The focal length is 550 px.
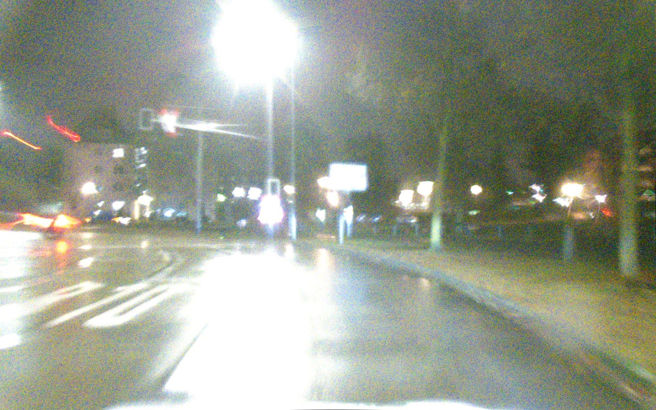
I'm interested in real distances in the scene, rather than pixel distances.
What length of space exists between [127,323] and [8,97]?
67.0 ft

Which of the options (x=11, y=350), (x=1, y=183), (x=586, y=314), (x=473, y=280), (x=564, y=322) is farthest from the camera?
(x=1, y=183)

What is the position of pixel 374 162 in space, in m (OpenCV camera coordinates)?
(1.84, -1.68, 24.76)

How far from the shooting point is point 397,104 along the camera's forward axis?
19.6m

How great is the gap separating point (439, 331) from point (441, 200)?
42.2 feet

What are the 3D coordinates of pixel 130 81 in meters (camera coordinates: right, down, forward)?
(-10.04, -5.69, 27.32)

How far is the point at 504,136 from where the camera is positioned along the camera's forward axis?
18.3 metres

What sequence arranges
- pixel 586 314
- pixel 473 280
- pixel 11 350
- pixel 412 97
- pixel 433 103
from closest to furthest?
pixel 11 350 < pixel 586 314 < pixel 473 280 < pixel 412 97 < pixel 433 103

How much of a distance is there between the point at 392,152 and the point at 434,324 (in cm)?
1747

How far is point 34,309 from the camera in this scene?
8.25 meters

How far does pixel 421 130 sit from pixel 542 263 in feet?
24.9

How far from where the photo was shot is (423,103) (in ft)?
64.5

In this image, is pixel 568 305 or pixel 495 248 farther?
pixel 495 248

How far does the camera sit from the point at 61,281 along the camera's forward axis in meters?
11.6

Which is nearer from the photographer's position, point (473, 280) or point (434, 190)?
point (473, 280)

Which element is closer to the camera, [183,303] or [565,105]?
[183,303]

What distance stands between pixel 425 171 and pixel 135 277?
23715 mm

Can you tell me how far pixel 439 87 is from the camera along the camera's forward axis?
717 inches

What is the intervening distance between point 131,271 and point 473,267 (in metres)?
8.85

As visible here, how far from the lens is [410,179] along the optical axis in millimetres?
24570

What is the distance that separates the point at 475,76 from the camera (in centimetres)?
1710

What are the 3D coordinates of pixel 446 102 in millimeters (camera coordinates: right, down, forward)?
(4105, -3429, 20043)

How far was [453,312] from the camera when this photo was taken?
27.6 feet
